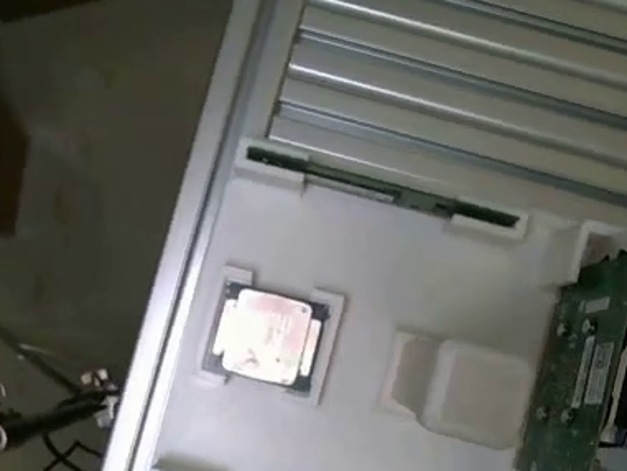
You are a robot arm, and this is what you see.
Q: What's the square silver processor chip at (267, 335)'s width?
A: Approximately 5.2 centimetres
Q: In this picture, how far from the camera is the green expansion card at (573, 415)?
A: Approximately 27.4 centimetres
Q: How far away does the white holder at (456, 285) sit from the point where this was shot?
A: Approximately 32.9 centimetres
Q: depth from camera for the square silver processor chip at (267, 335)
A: Approximately 31.7 centimetres
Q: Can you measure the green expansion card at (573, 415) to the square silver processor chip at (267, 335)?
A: Approximately 14.2 centimetres
